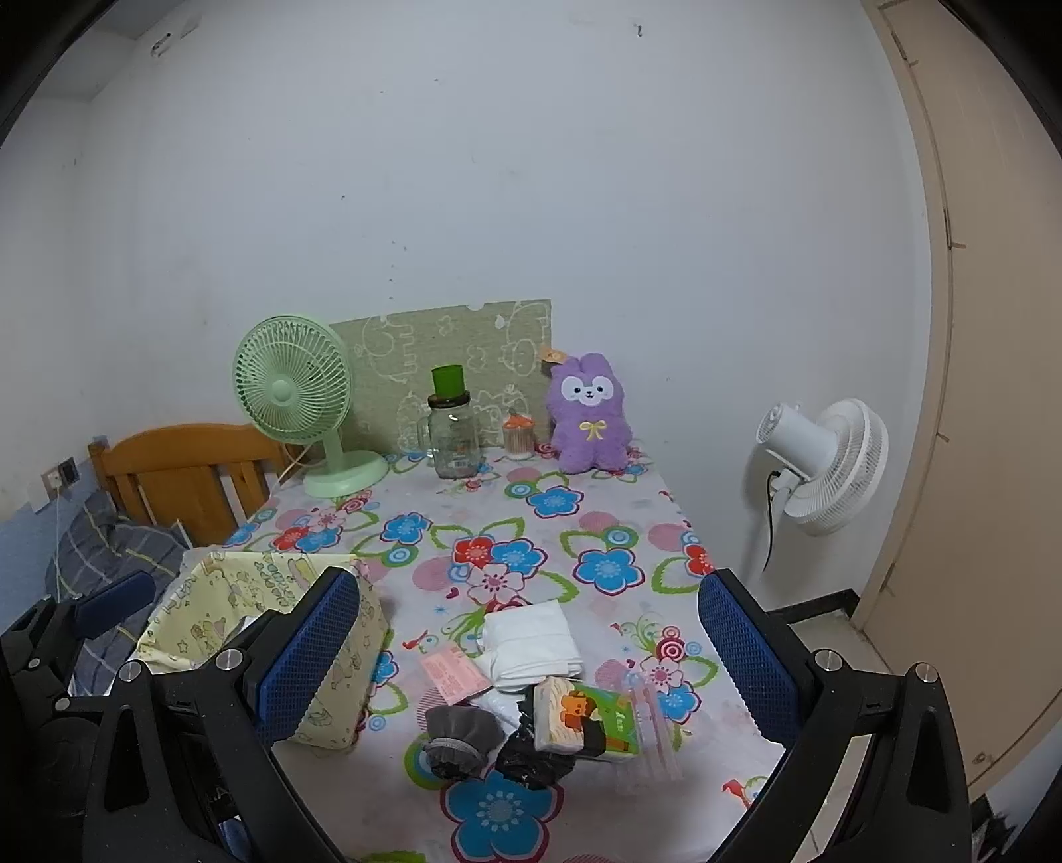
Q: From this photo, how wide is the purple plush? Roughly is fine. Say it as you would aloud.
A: twelve centimetres
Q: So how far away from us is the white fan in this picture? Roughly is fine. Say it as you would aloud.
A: sixty-one centimetres
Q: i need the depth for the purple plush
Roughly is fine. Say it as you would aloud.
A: sixty-nine centimetres
